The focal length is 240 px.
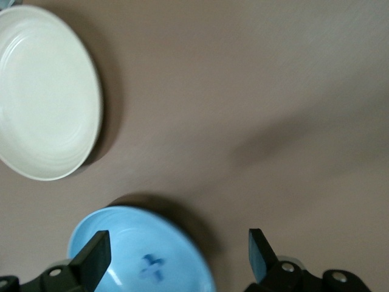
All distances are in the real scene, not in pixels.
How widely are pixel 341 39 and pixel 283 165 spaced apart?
0.391ft

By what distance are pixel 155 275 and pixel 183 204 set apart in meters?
0.107

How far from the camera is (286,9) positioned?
20.2 centimetres

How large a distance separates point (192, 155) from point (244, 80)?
3.67 inches

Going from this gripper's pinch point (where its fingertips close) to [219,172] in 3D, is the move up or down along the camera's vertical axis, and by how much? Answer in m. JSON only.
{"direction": "up", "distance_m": 0.032}

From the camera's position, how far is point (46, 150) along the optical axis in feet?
1.015

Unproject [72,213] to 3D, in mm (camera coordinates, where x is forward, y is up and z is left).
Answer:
(328, -93, 173)

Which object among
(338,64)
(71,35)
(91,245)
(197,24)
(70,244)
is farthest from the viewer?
(70,244)

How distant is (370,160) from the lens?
0.206 meters

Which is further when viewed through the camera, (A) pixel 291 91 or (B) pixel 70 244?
(B) pixel 70 244

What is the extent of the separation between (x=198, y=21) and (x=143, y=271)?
300mm

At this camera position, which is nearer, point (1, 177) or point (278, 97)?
point (278, 97)

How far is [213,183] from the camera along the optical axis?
25.5 centimetres

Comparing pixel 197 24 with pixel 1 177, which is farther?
pixel 1 177

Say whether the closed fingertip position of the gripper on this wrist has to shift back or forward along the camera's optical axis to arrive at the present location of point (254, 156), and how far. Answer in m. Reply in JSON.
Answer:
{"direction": "forward", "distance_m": 0.072}

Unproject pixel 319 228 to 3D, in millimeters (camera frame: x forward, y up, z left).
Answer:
(231, -81, -123)

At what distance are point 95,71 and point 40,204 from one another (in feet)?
0.727

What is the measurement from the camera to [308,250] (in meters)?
0.239

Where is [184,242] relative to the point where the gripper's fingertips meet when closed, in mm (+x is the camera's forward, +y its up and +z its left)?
(98, -47, 2)

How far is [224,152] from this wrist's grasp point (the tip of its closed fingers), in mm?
105

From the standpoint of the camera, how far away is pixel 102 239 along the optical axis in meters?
0.135

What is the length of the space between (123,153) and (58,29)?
159 millimetres

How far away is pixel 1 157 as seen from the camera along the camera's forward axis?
311mm

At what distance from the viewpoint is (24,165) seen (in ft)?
1.011

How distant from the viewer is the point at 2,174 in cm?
35.8

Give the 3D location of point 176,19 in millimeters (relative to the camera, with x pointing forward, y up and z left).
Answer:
(231, 126, 19)

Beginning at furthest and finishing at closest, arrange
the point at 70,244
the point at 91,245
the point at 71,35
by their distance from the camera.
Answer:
the point at 70,244
the point at 71,35
the point at 91,245
